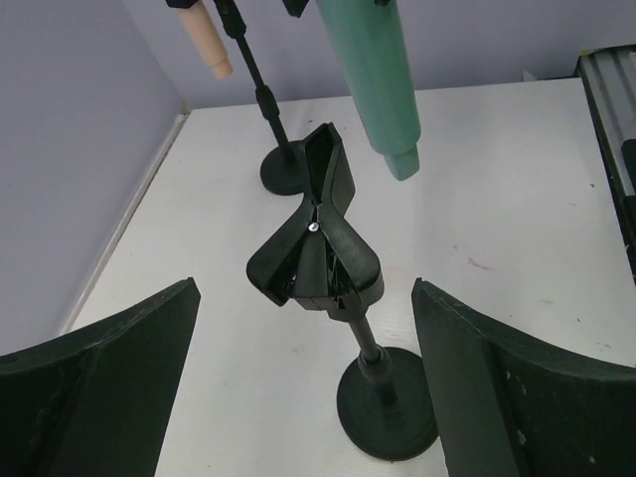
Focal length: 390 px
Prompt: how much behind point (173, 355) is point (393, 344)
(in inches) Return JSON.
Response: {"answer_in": 12.1}

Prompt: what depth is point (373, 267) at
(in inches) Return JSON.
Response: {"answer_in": 5.5}

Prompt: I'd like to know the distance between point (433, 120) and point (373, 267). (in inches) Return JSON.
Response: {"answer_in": 21.6}

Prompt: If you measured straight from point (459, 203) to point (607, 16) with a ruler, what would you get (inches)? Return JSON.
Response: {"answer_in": 14.6}

